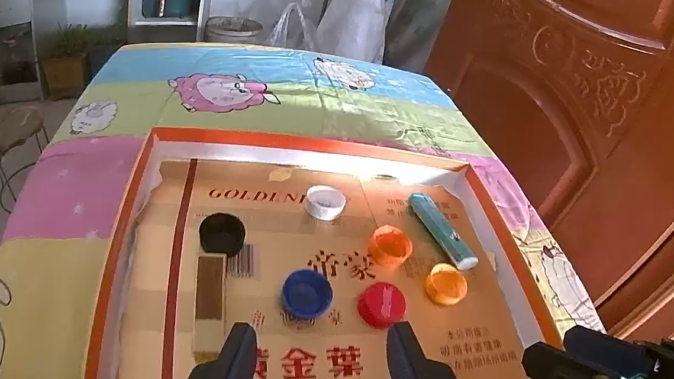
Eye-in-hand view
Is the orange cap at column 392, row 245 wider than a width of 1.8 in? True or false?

false

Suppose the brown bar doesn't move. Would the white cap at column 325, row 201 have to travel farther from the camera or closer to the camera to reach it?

closer

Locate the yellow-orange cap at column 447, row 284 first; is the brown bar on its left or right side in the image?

left

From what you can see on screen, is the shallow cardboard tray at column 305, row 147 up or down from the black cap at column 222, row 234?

up

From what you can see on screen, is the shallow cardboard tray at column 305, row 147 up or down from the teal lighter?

up

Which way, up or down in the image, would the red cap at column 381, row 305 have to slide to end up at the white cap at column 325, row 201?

up

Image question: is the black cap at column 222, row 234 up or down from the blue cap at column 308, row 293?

up

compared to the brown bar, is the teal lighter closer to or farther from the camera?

farther

